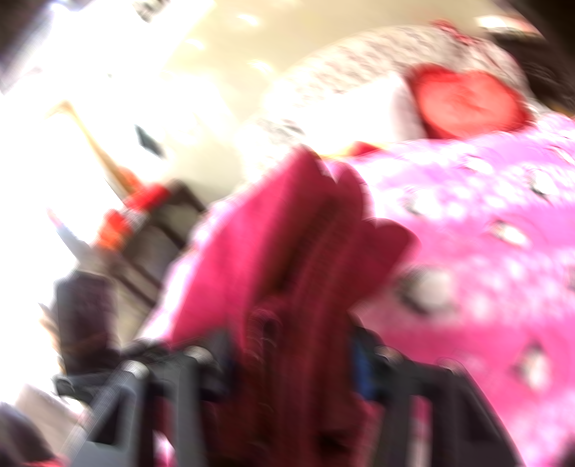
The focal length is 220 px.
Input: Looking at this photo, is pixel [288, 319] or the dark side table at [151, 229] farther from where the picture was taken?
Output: The dark side table at [151, 229].
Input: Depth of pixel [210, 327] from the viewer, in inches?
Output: 5.4 in.
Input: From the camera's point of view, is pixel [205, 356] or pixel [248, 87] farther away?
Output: Pixel [248, 87].
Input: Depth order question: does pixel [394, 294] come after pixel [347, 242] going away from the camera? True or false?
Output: True.
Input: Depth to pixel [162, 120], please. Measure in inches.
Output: 50.8 in.
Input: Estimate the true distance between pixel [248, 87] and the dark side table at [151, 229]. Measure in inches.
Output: 48.1 in.
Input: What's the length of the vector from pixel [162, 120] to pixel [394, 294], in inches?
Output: 74.4 in.
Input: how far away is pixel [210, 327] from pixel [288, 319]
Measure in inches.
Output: 2.9 in.
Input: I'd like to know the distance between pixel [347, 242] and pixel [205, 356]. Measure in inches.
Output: 3.2 in.
